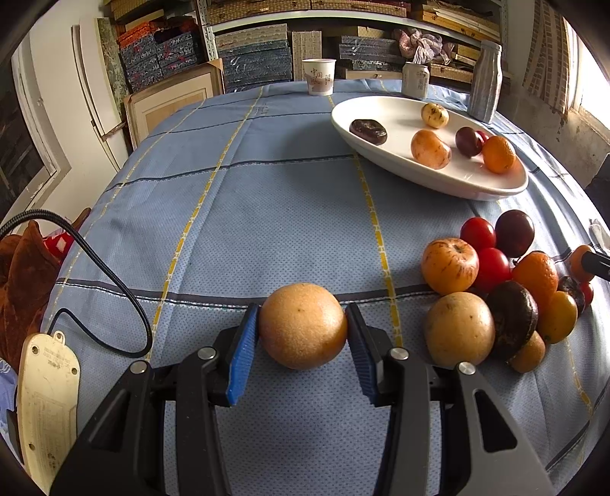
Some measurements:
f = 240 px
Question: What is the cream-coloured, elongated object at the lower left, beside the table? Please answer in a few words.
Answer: A cream power strip.

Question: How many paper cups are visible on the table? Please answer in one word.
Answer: One

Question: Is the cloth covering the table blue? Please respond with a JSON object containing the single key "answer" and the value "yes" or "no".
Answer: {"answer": "yes"}

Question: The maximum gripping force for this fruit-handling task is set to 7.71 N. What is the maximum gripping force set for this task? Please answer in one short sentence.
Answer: The maximum gripping force is set to 7.71 N.

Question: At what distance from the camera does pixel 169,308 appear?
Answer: 14.2 centimeters

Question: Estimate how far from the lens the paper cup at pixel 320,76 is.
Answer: 38.5 centimeters

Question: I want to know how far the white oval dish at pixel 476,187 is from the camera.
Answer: 14.2 centimeters

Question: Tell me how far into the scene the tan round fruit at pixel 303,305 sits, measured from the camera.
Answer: 10.4 centimeters

